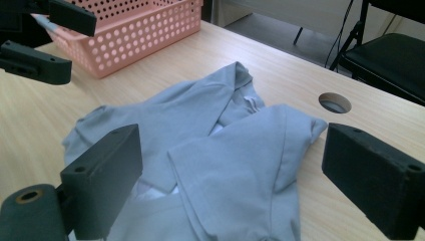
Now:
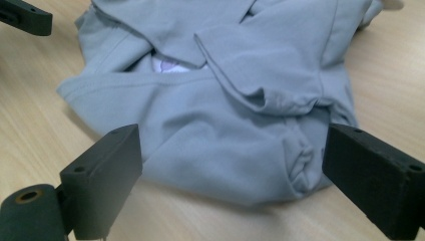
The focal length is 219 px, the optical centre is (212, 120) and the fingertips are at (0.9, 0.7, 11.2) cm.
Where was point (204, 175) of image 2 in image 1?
out of view
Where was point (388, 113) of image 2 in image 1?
[331, 239]
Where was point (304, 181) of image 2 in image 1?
out of view
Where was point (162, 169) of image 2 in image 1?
out of view
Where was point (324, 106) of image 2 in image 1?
out of view
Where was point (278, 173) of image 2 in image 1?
out of view
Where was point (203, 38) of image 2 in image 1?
[174, 157]
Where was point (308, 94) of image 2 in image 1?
[259, 231]
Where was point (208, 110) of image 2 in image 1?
out of view
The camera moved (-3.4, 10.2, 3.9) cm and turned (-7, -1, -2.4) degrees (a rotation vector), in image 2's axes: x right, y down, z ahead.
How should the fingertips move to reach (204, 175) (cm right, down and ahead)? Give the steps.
In image 1: out of view, so can't triangulate
Estimated depth ≈ 13.1 cm
Right of the camera = (x - centre x) * depth / focal length = (204 - 212) * 13.1 / 219 = -0.5 cm
Down from the camera = (y - centre y) * depth / focal length = (175 - 120) * 13.1 / 219 = 3.3 cm
Offset = (right, down, depth) - fingertips = (-0.5, 3.3, 13.1) - (0.9, 0.7, 11.2) = (-1.4, 2.6, 1.9) cm
Between the fingers? no
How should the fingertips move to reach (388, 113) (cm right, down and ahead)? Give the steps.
In image 1: (331, 239)
Lens distortion: small
With the camera's turn undone = (331, 239) rotated by (7, 1, 2.4) degrees = (325, 212)
Shift in y = 212 - 113 = 99 px
Pixels from centre = 212 - 120 = 92 px
Depth = (focal length * move down - pixels from centre * move ahead) / shift = (219 * 10.2 - 92 * 3.9) / 99 = (2233.8 - 358.8) / 99 = 1875 / 99 = 18.9 cm
Right of the camera ≈ 15.4 cm
Down from the camera ≈ -0.5 cm
Offset = (right, down, depth) - fingertips = (15.4, -0.5, 18.9) - (0.9, 0.7, 11.2) = (14.5, -1.2, 7.7) cm
Between the fingers? no
